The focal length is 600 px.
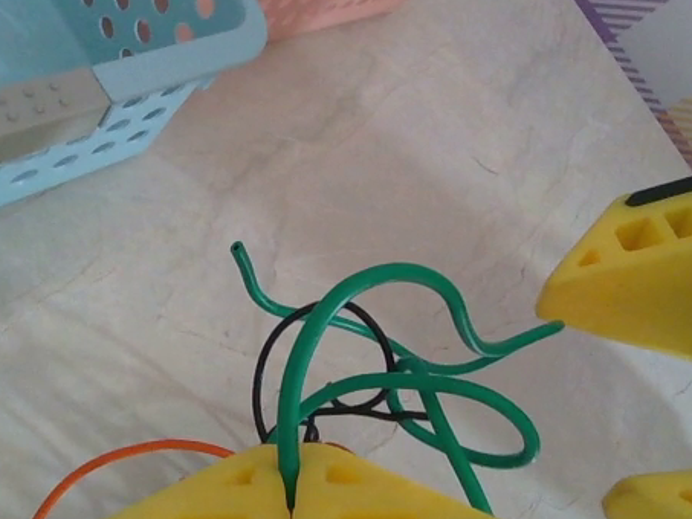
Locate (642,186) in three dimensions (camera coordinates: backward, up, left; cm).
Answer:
(-49.1, 5.7, -23.1)

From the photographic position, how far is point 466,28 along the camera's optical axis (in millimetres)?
427

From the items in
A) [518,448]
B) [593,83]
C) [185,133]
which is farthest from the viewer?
[593,83]

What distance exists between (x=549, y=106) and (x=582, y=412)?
0.23 meters

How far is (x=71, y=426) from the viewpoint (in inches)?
7.11

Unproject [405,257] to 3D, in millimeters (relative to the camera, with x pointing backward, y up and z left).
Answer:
(-300, 1, -29)

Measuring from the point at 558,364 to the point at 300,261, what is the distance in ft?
0.55

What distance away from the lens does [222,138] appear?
26.0 centimetres

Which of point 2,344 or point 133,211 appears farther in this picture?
point 133,211

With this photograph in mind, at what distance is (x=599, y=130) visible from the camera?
48.5 centimetres

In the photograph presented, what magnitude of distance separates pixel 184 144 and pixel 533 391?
214mm

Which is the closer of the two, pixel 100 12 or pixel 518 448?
pixel 100 12

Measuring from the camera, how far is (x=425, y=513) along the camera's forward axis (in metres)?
0.07

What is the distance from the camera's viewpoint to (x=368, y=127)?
32.2cm

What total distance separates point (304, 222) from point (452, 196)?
0.11m

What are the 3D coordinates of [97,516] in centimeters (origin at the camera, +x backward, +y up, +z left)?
(-17.6, -7.9, 7.6)

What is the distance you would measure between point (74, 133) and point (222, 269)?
0.10m

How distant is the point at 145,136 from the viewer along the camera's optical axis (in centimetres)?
21.4

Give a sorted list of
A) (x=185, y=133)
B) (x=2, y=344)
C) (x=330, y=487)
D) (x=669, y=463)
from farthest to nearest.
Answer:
(x=669, y=463), (x=185, y=133), (x=2, y=344), (x=330, y=487)

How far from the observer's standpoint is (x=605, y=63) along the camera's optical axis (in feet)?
1.79

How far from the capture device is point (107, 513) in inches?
7.01

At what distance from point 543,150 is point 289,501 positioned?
0.39 m

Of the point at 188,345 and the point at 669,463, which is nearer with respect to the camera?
the point at 188,345
